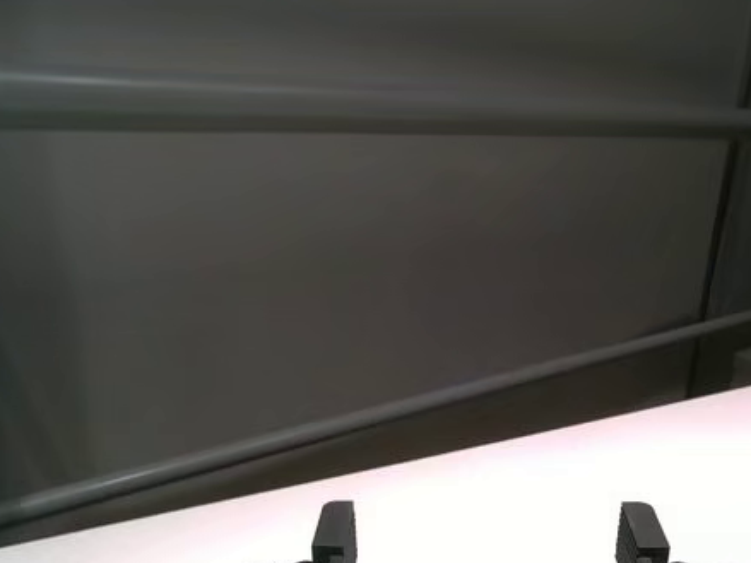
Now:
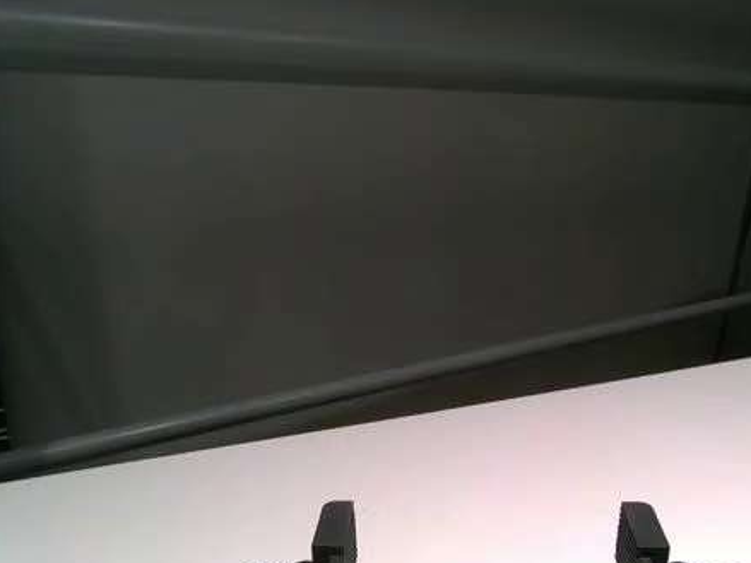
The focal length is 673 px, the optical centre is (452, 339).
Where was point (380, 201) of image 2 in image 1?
[356, 240]
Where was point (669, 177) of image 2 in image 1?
[639, 208]
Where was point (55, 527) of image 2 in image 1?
out of view
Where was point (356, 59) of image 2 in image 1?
[331, 107]
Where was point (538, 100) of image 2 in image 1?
[508, 137]
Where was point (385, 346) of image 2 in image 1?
[364, 383]
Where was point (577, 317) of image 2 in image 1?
[553, 347]
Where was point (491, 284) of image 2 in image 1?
[468, 318]
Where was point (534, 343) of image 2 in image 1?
[512, 376]
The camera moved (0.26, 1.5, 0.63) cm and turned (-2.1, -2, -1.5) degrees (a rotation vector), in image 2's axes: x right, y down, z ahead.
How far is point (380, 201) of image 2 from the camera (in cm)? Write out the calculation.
In image 1: (356, 240)
Lens distortion: small
Without the rotation = (356, 240) rotated by (2.1, 2, 1.5) degrees = (382, 213)
Parallax in y = 213 − 201 = 12 px
Pixels from centre = 213 − 339 = -126 px
Depth = (focal length × move down − pixels from centre × move ahead) / parallax = (673 × 1.5 − (-126) × 0.63) / 12 = (1009.5 − (-79.38)) / 12 = 1088.88 / 12 = 90.7 cm
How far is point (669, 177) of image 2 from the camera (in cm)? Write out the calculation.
In image 1: (639, 208)
Lens distortion: small
Without the rotation = (639, 208) rotated by (2.1, 2, 1.5) degrees = (670, 186)
Parallax in y = 186 − 177 = 9 px, too small to triangulate
Depth by eye ≈ 124.5 cm
